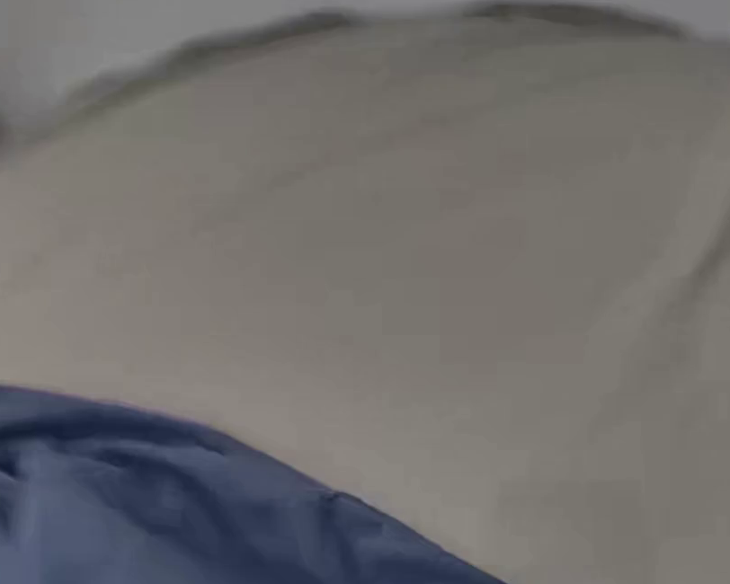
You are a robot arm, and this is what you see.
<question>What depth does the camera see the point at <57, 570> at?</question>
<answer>146 millimetres</answer>
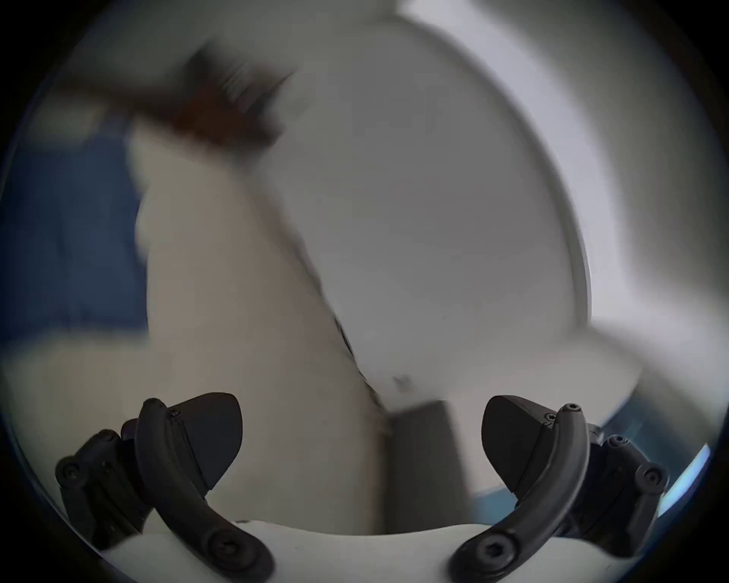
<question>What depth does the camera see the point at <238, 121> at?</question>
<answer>796 millimetres</answer>
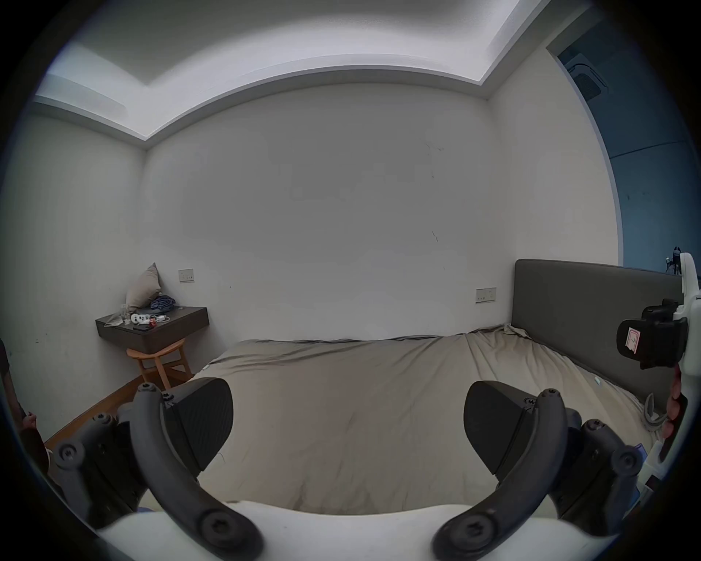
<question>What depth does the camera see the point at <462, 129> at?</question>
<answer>1062 millimetres</answer>
